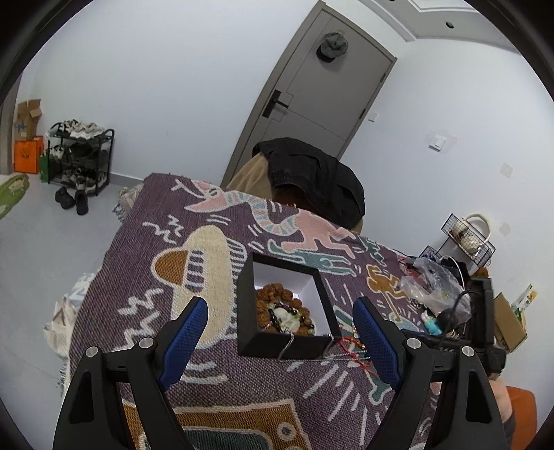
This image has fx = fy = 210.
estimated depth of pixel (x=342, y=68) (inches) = 49.1
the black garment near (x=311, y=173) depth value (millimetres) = 711
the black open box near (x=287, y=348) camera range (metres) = 0.207
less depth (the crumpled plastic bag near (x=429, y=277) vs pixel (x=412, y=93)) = crumpled plastic bag near (x=429, y=277)
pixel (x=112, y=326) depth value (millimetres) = 152
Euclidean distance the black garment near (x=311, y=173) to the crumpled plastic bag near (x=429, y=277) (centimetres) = 52.4
